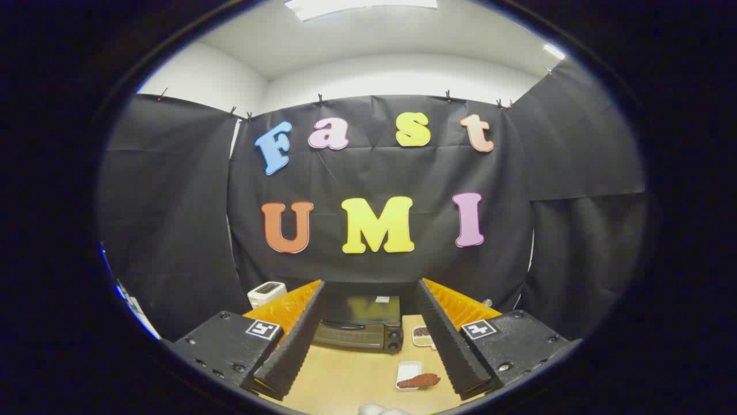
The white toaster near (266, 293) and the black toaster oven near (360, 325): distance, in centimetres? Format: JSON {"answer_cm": 48.9}
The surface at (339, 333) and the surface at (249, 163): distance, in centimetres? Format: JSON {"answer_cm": 116.8}
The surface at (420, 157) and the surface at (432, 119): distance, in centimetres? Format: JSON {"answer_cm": 31.1}
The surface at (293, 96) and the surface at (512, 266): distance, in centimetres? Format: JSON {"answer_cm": 192.3}
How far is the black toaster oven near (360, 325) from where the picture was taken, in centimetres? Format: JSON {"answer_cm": 48.1}
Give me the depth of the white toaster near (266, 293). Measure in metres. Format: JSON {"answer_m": 0.666}
